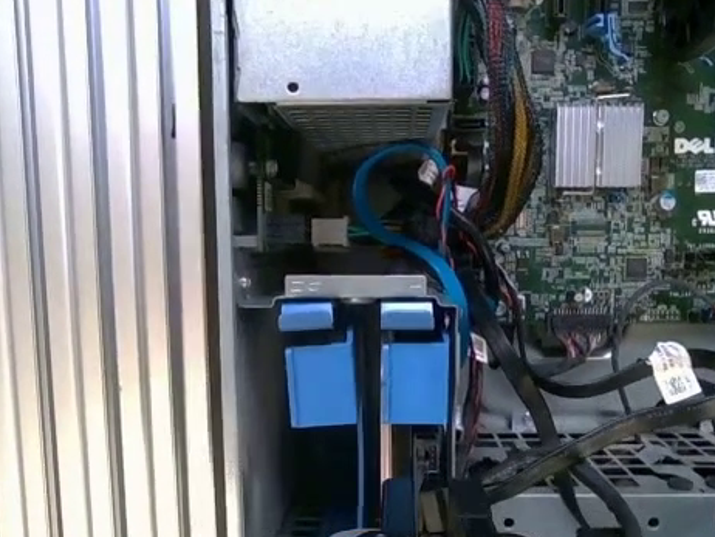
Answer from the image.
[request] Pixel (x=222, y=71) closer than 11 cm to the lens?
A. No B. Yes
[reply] A.
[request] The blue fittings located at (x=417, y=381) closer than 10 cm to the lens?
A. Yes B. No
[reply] B.
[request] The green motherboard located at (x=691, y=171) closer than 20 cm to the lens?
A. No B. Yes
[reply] A.
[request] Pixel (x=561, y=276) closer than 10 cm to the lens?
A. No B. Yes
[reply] A.
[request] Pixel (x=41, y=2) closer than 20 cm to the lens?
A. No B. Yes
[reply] A.
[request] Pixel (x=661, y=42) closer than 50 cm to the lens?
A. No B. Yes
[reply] B.
